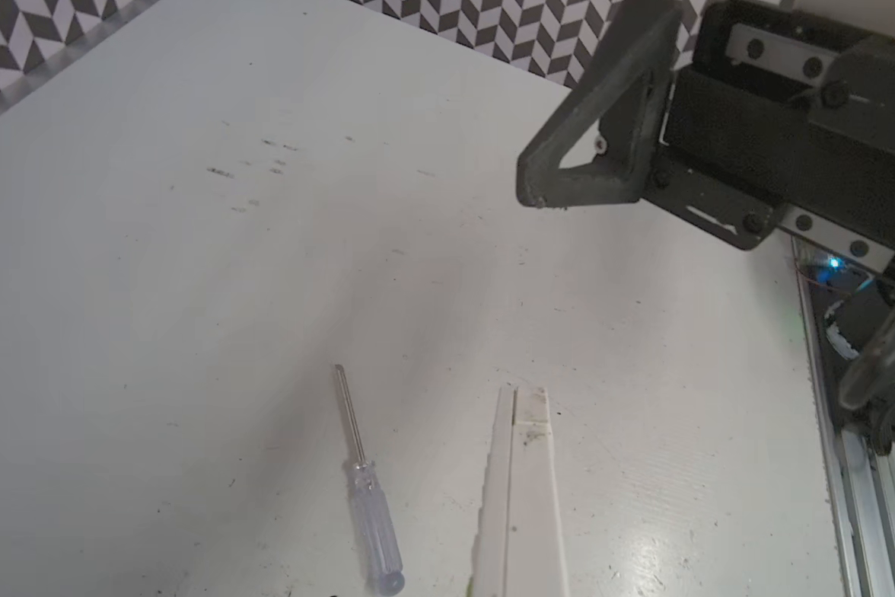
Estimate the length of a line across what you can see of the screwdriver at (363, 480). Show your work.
Physical size: about 14.1 cm
Edges: (336, 364), (391, 596)
Apparent size = sqrt((391 - 336)^2 + (596 - 364)^2) = 238 px
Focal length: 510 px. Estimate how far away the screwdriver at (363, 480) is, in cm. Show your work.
Distance = focal length * physical size / apparent size = 510 * 14.1 / 238 = 30.2 cm
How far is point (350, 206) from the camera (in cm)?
42.5
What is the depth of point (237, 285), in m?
0.363
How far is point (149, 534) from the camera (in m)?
0.274
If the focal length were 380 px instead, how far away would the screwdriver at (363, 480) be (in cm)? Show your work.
Distance = focal length * physical size / apparent size = 380 * 14.1 / 238 = 22.5 cm
